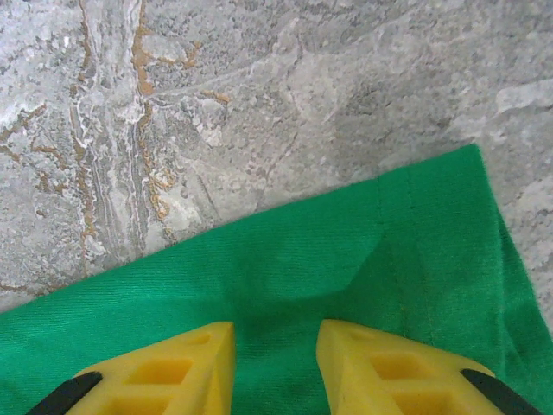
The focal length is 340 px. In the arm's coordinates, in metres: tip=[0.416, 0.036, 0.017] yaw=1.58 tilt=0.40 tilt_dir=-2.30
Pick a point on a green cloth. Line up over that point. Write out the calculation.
Green cloth: at (406, 252)
Where the gripper would land: (283, 331)
Gap right in the picture: about 0.031 m
Gap up in the picture: about 0.026 m
Picture right, in the arm's axes = (cos(yaw), sin(yaw)) = (cos(1.58), sin(1.58)) = (-0.009, 1.000)
Picture up, in the arm's axes = (-sin(yaw), cos(yaw)) = (-1.000, -0.009)
Move = gap right * picture right + gap up * picture up = 0.031 * (-0.009, 1.000) + 0.026 * (-1.000, -0.009) = (-0.026, 0.031) m
Goal = tip + move = (0.416, 0.036) + (-0.026, 0.031) = (0.390, 0.067) m
Length of the move = sqrt((-0.026)^2 + 0.031^2) = 0.040 m
Lined up already (within 0.02 m)? 0.040 >= 0.02, so no
